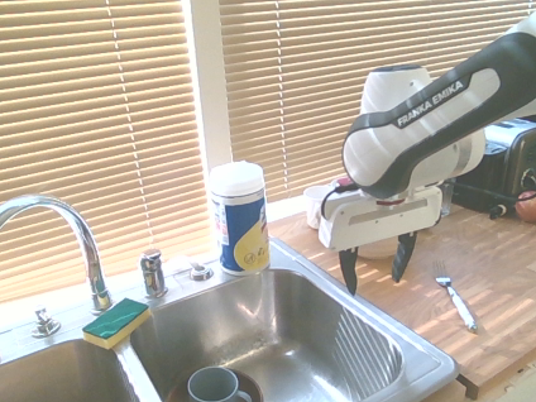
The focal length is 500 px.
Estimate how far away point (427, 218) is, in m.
0.781
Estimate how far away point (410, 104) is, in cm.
51.2
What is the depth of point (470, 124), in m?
0.465
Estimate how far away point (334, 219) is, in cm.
71.0
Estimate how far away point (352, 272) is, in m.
0.774
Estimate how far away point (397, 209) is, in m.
0.752
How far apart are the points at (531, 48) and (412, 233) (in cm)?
41.4
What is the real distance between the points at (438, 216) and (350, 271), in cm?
16.2
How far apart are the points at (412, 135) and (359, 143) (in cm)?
7.0
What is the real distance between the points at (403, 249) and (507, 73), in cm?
41.6
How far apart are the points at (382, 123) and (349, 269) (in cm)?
29.9
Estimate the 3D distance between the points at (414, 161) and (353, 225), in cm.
21.5
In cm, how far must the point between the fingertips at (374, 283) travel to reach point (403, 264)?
5.6
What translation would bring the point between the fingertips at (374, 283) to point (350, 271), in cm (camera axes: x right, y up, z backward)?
-4.7, 2.8, 4.8
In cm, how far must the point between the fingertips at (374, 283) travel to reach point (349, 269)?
7.3
